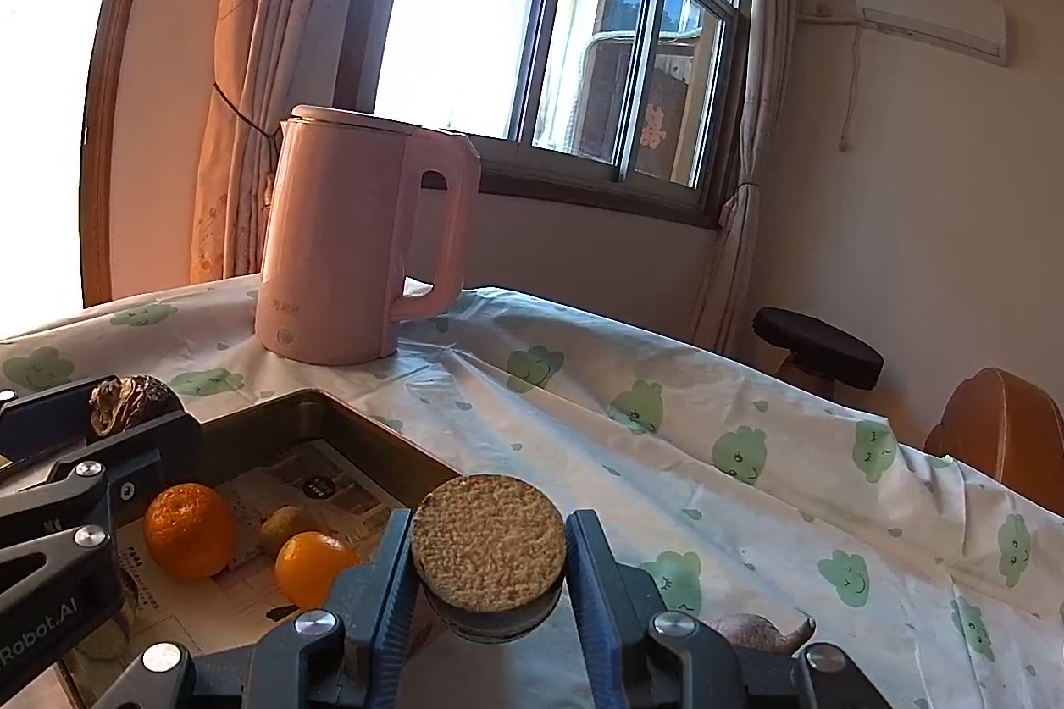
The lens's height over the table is 19 centimetres.
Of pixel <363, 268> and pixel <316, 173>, pixel <363, 268> is lower.
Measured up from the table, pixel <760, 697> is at 13 centimetres.
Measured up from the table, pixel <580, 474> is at 0 centimetres.
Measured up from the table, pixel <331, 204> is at 13 centimetres.
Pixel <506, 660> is 0 centimetres above the table.
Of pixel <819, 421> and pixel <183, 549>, pixel <183, 549> is lower.
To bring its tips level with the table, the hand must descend 10 centimetres.
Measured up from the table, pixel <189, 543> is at 3 centimetres.
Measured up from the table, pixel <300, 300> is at 5 centimetres.
